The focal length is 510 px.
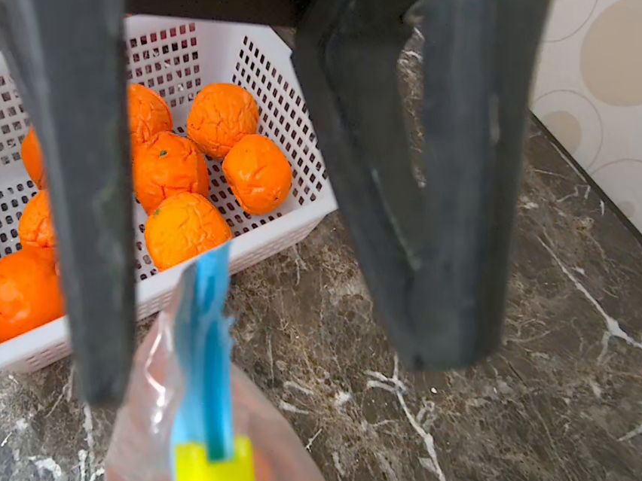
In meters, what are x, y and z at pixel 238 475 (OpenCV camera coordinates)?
(-0.012, 0.029, 0.067)

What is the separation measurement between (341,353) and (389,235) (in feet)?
1.187

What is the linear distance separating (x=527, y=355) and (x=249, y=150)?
292 mm

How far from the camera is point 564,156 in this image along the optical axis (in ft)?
2.084

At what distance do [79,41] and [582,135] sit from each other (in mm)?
700

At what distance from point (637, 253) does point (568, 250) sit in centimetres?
7.4

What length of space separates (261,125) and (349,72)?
0.410 m

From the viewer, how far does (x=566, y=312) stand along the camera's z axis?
50.9 cm

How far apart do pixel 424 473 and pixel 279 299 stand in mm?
167

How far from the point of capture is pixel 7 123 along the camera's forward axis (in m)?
0.421

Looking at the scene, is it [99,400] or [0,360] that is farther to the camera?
[0,360]

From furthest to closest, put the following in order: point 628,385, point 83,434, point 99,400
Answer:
point 628,385 > point 83,434 > point 99,400

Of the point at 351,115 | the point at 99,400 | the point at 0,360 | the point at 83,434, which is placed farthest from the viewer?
the point at 83,434

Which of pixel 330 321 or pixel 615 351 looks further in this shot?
pixel 615 351

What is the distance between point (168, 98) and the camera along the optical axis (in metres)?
0.512

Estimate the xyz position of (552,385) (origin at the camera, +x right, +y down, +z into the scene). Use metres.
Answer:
(0.187, 0.112, 0.464)

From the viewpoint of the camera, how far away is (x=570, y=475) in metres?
0.423

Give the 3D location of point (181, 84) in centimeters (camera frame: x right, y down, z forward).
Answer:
(-15.0, -15.4, 51.4)

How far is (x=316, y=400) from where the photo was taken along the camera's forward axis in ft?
1.335

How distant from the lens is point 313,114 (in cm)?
10.7

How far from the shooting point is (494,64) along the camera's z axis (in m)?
0.063

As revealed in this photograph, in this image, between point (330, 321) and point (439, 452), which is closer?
point (439, 452)

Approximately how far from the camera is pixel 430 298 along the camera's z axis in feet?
0.238
